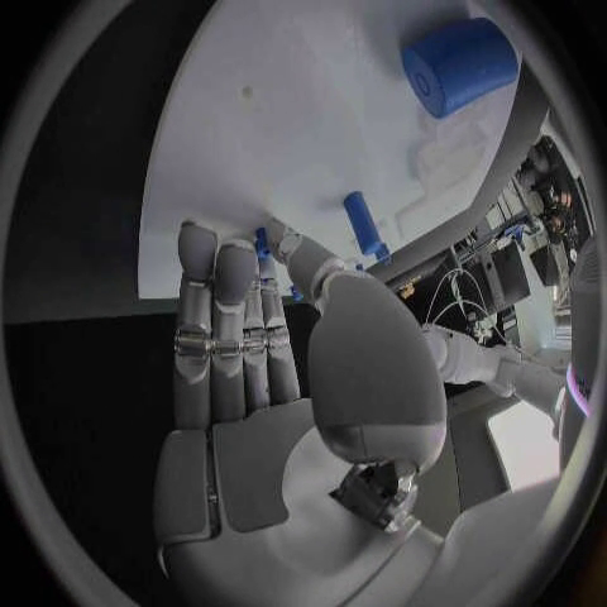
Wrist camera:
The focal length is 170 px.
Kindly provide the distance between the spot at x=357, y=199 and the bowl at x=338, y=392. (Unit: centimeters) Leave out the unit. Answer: No bowl in view.
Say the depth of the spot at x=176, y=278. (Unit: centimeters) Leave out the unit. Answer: 14.2
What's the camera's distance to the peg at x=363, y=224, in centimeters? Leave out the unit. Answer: 11.0
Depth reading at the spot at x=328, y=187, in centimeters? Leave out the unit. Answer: 11.7
